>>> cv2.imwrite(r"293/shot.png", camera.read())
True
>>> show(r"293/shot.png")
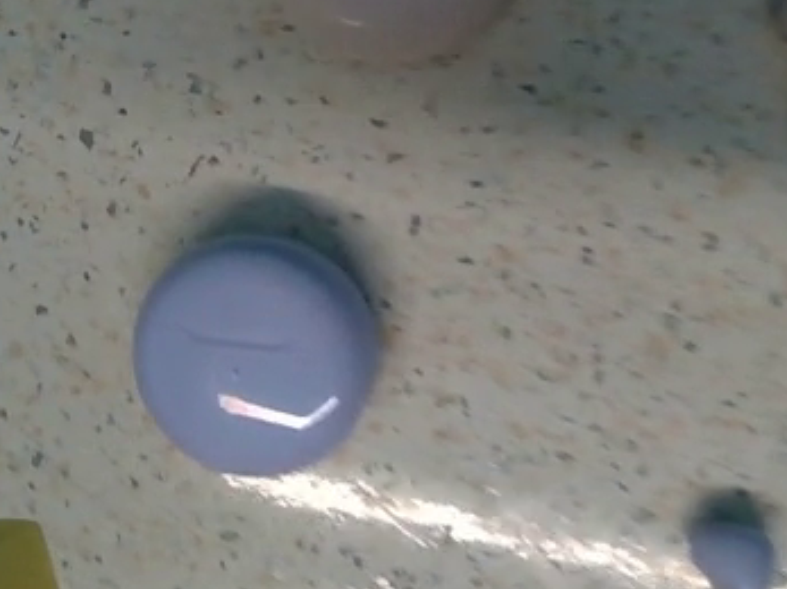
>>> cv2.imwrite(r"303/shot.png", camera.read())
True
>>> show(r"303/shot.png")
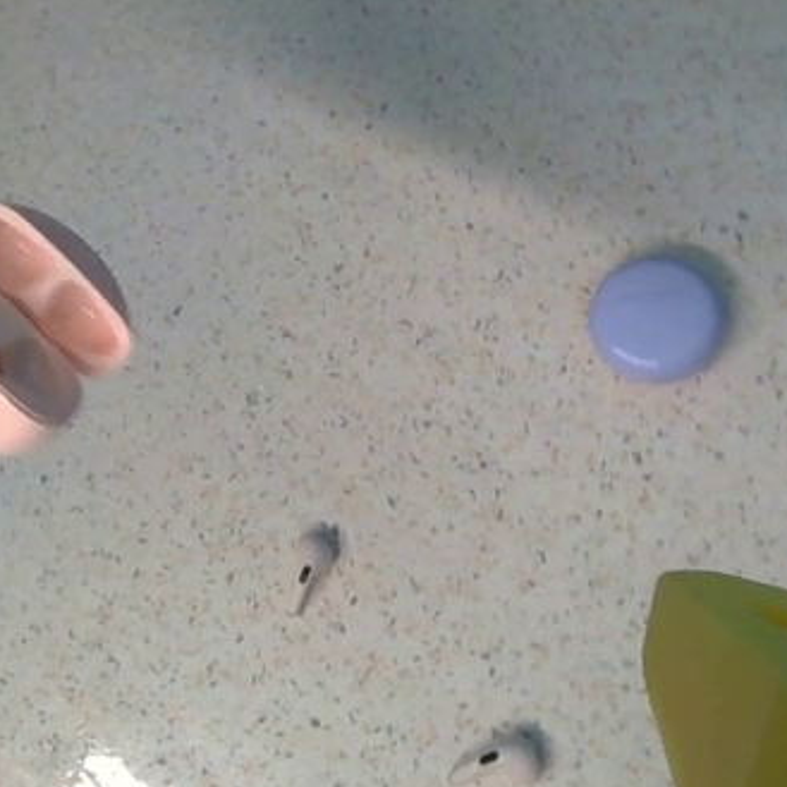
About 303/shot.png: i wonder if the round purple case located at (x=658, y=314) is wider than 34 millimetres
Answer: Yes.
